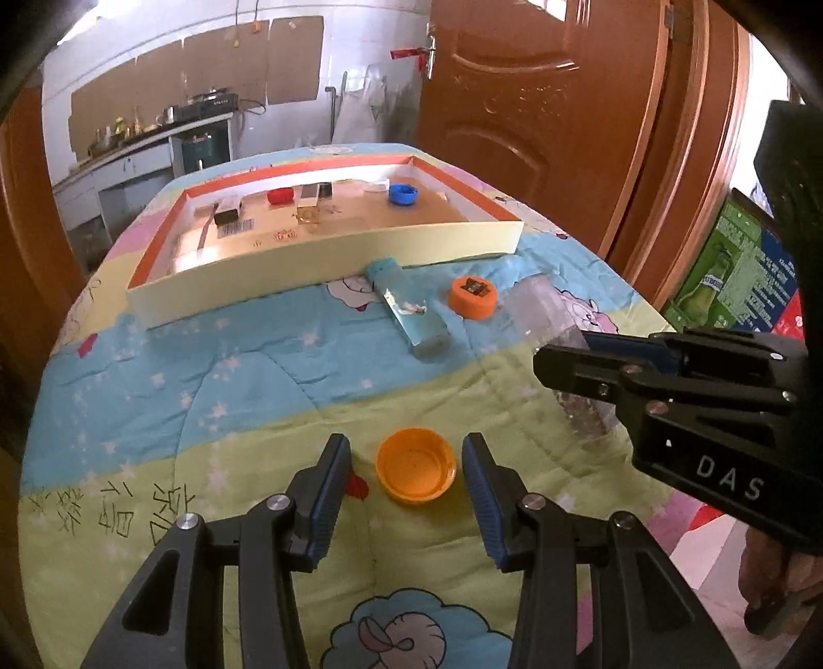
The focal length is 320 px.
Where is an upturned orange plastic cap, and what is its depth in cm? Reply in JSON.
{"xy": [416, 465], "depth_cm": 12.2}
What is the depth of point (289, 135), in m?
1.526
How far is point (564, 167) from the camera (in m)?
0.518
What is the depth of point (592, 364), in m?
0.107
